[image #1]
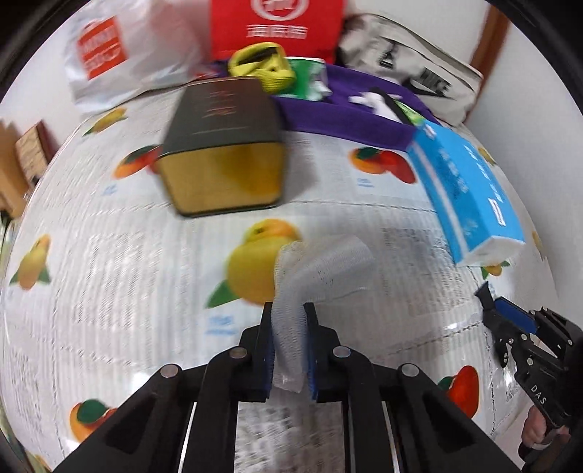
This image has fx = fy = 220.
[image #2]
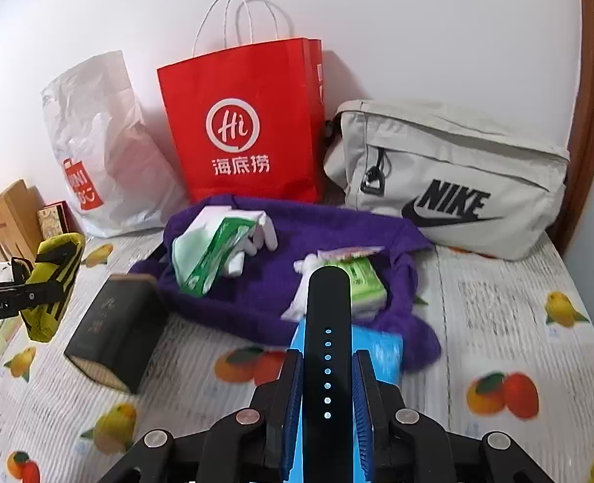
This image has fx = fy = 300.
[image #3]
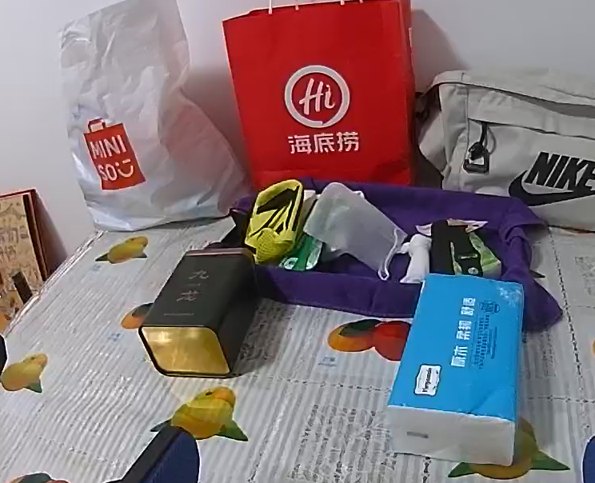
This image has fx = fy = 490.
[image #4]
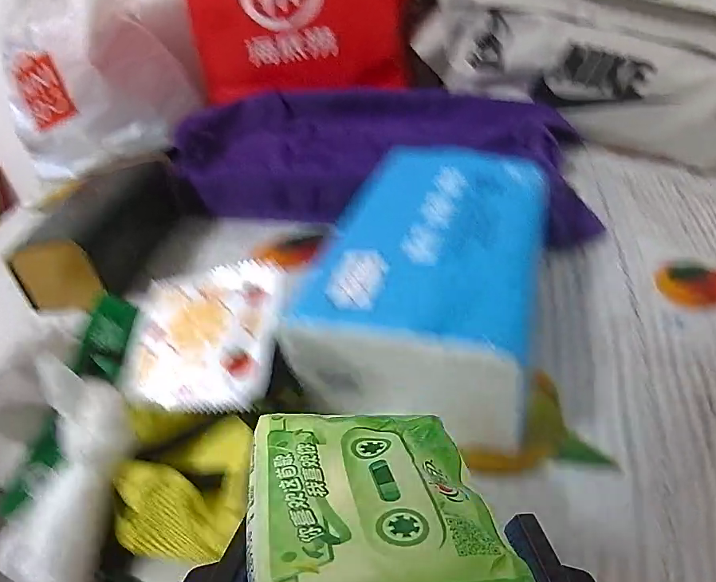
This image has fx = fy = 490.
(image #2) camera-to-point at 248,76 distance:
0.37 metres
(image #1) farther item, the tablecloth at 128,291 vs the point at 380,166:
the point at 380,166
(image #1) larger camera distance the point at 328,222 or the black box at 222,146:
the point at 328,222
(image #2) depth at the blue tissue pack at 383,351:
0.21 metres
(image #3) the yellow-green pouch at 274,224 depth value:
0.56 metres
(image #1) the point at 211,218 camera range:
0.16 metres
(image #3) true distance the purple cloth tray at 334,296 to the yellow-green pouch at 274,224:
0.12 metres
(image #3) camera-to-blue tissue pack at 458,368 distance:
0.32 metres
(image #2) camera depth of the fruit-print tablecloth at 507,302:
0.30 metres
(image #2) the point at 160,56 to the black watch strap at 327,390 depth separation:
0.36 metres
